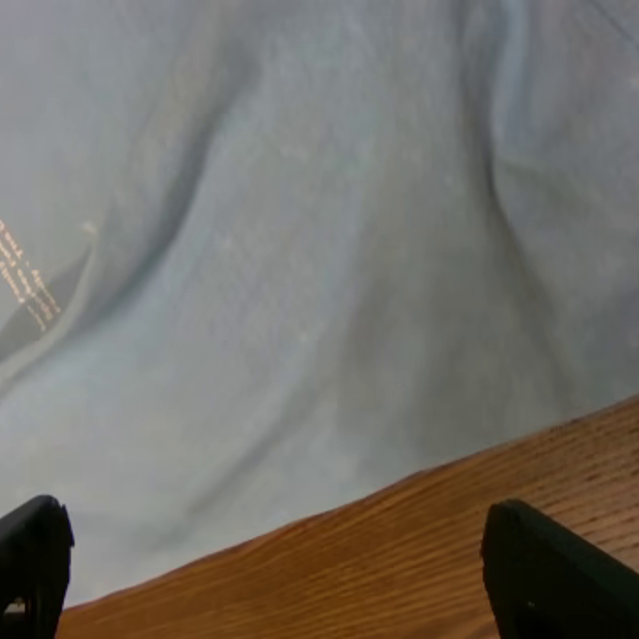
* **the fabric at pixel x=192, y=258 z distance from camera (centimeters):** 20.0
* **claw alignment to the fabric at pixel x=192, y=258 (centimeters):** 2.9 left and 0.7 up
